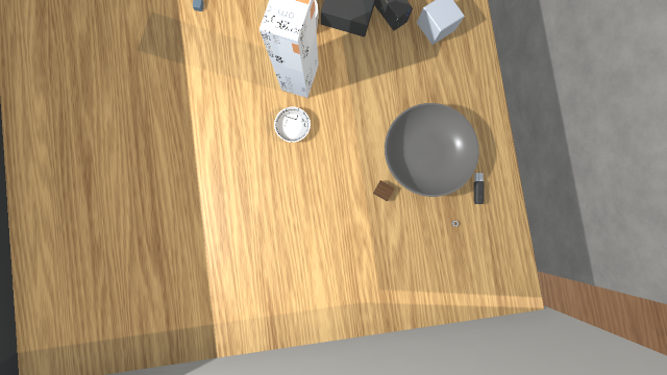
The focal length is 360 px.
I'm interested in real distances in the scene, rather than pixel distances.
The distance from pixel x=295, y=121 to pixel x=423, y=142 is 9.0in.
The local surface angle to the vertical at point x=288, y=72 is 0°.
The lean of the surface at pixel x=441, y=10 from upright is 90°.
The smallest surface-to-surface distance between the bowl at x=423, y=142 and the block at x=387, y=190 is 0.6in.
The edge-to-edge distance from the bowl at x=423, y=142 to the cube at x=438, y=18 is 4.7in.
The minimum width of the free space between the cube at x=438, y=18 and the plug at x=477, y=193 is 9.6in.
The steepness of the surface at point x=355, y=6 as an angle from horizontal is 0°.
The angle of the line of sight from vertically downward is 5°.
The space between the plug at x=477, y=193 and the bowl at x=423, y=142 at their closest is 0.9in.
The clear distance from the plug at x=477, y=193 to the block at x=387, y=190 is 5.5in.
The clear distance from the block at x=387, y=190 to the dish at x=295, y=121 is 5.8in.
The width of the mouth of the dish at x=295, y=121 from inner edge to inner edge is 2.3in.
